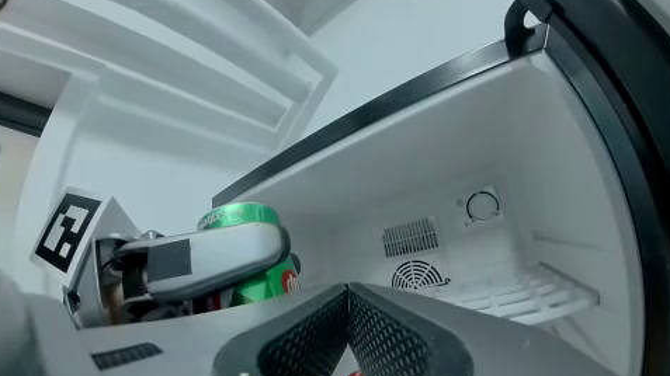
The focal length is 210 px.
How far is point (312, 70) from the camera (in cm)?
111.1
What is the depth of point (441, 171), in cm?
24.4
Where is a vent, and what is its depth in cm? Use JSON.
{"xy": [410, 239], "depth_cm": 32.4}
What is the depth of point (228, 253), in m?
0.094
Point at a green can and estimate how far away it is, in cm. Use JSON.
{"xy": [280, 281], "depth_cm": 11.5}
